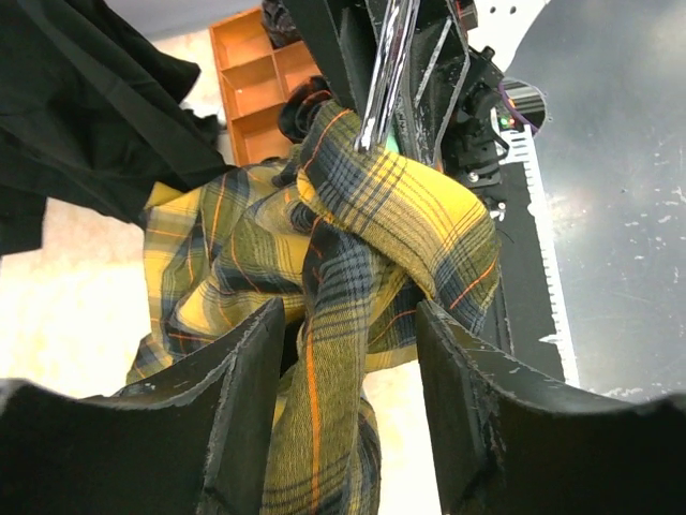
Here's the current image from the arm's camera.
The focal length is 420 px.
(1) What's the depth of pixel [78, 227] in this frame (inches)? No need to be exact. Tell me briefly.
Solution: Roughly 26 inches from the viewpoint.
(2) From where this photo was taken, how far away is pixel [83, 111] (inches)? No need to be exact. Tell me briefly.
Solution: 16 inches, roughly.
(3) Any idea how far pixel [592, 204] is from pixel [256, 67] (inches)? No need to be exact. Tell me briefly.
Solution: Somewhere around 20 inches.
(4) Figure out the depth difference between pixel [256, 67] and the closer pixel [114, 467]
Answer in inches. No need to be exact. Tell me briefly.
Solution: It's 22 inches farther away.
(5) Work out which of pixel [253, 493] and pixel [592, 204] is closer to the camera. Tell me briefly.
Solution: Pixel [253, 493] is closest.
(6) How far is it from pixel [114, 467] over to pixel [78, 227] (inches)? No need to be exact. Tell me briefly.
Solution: Looks like 29 inches.
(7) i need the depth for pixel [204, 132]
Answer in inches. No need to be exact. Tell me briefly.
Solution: I'd estimate 23 inches.
